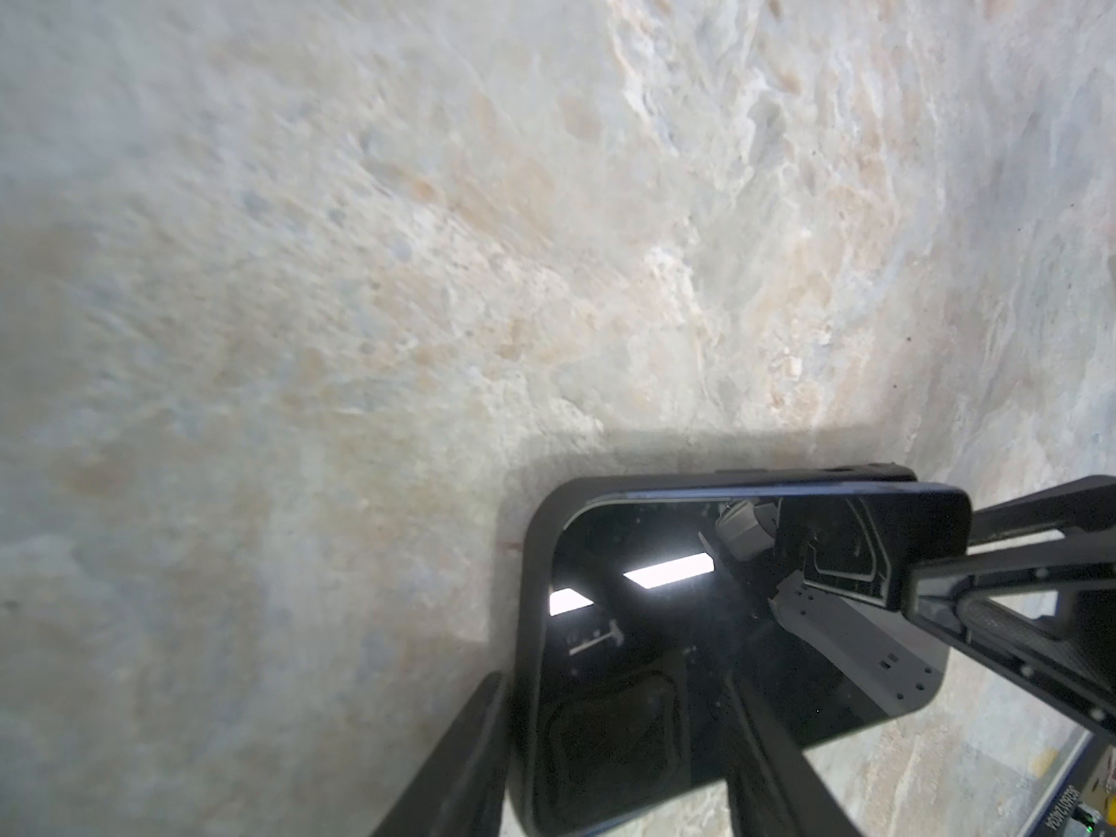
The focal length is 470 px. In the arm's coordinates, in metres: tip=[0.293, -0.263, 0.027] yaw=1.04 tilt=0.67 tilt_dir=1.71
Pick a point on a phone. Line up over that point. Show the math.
Phone: pixel (649, 653)
Going straight down, the gripper lands at: (592, 678)
Offset right in the picture ≈ 0.015 m
Offset up in the picture ≈ 0.001 m
Picture right, in the arm's axes = (cos(yaw), sin(yaw)) = (cos(1.04), sin(1.04)) = (0.506, 0.862)
Picture up, in the arm's axes = (-sin(yaw), cos(yaw)) = (-0.862, 0.506)
Move = offset right × picture right + offset up × picture up = 0.015 × (0.506, 0.862) + 0.001 × (-0.862, 0.506) = (0.007, 0.013) m
Goal = tip + move = (0.293, -0.263) + (0.007, 0.013) = (0.300, -0.250) m
Distance to move = √(0.007² + 0.013²) = 0.015 m
Lined up before the move (within 0.02 m)? 0.015 < 0.02, so yes
